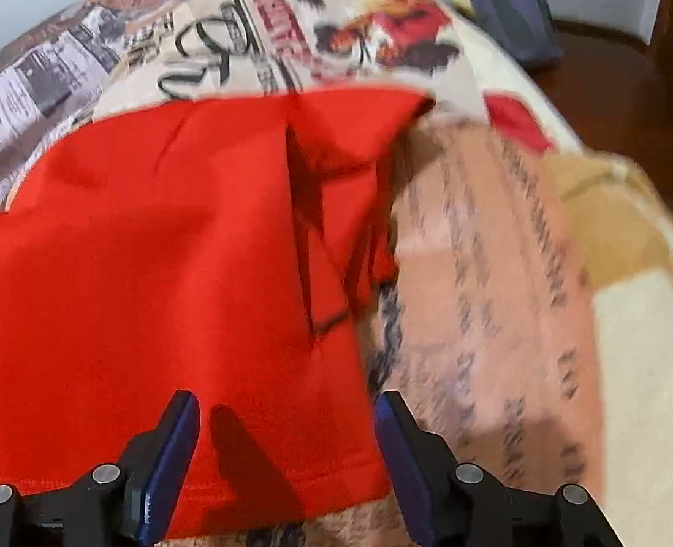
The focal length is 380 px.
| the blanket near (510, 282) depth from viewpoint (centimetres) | 17.5 |
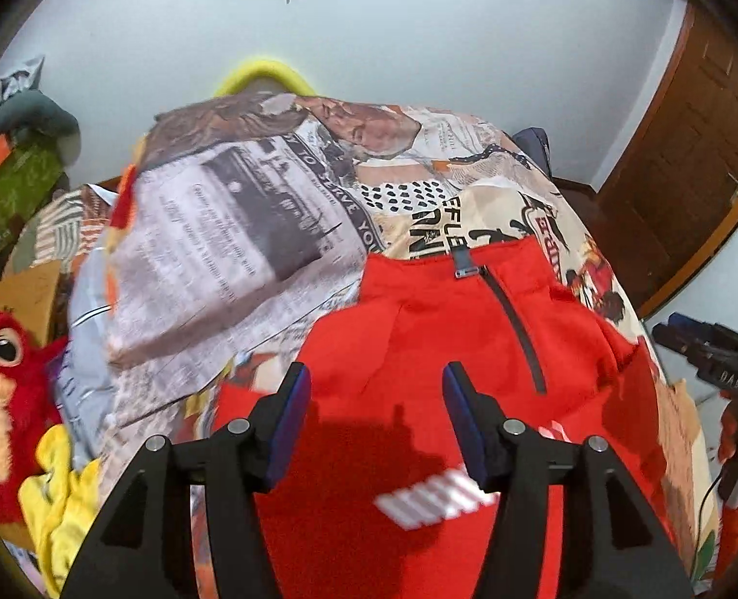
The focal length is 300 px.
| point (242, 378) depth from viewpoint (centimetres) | 24.6 |
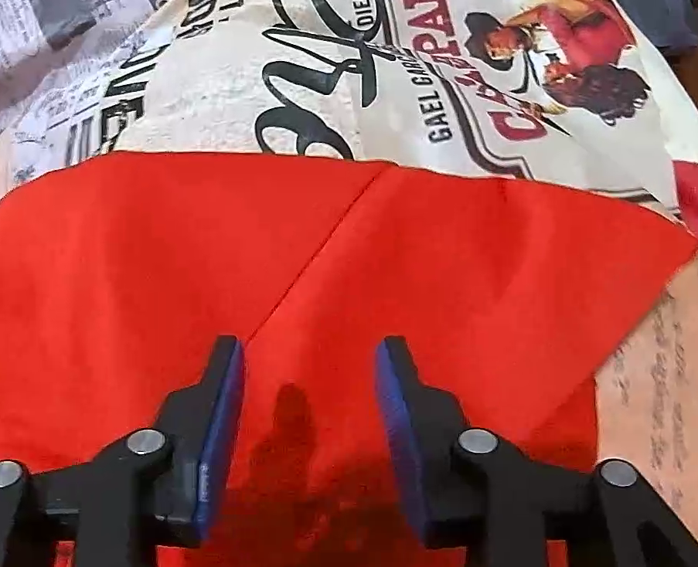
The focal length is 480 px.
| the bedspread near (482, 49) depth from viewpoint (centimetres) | 32.4 |
